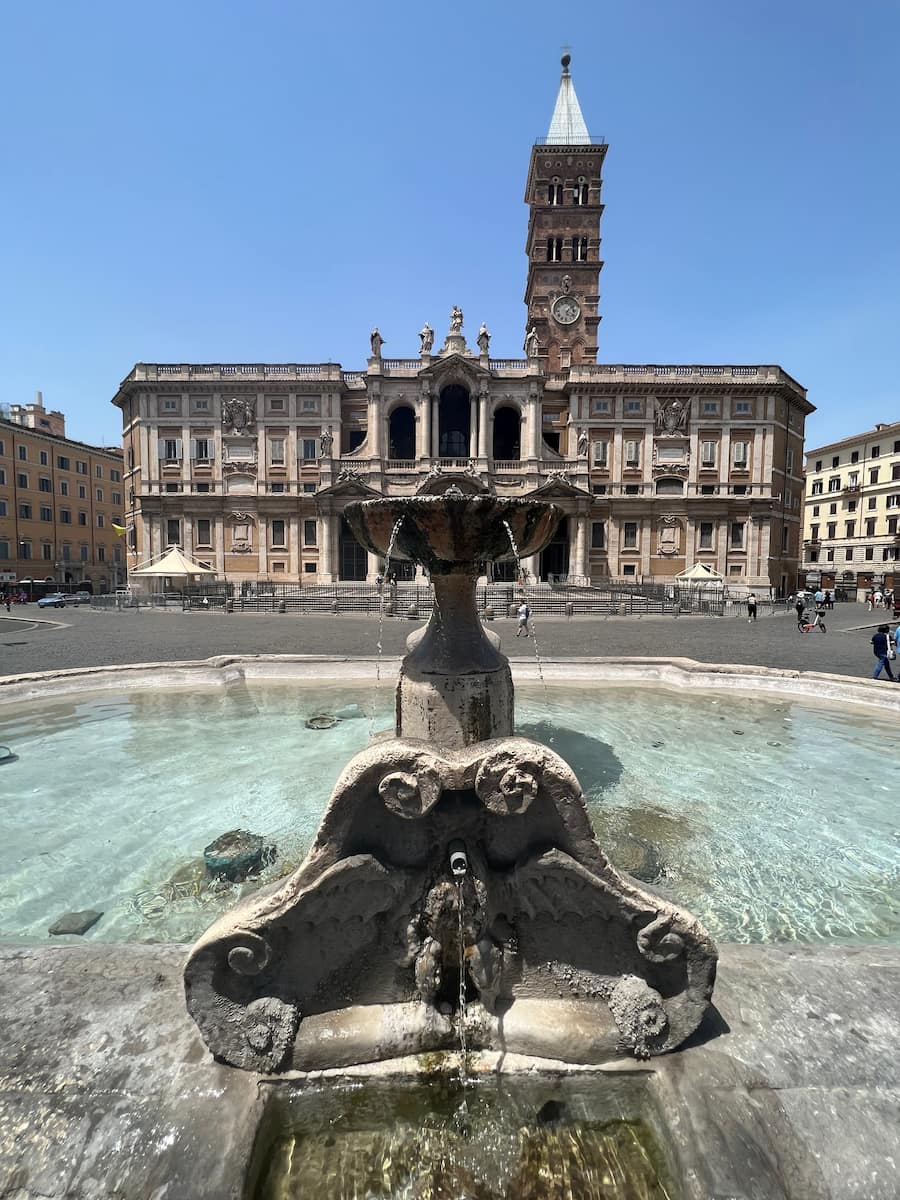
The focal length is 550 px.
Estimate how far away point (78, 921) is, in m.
3.078
